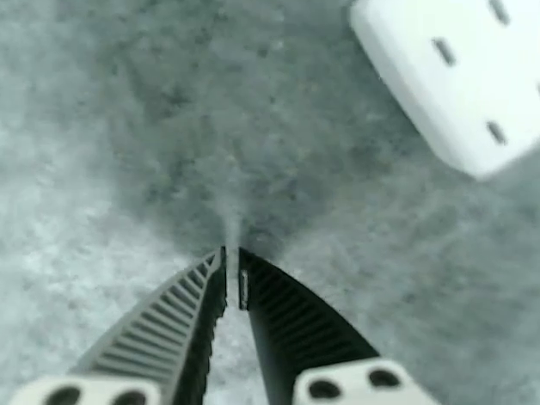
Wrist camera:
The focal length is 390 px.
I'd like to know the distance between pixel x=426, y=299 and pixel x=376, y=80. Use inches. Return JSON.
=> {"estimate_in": 3.0}
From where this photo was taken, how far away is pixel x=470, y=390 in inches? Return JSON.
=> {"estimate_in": 6.0}
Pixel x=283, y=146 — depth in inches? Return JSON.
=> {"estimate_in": 4.2}
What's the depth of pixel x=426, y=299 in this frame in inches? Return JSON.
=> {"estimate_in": 5.2}
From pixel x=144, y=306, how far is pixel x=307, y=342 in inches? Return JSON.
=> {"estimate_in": 1.6}
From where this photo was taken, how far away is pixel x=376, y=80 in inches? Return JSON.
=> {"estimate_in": 3.9}
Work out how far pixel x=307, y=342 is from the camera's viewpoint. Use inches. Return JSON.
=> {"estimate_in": 3.3}
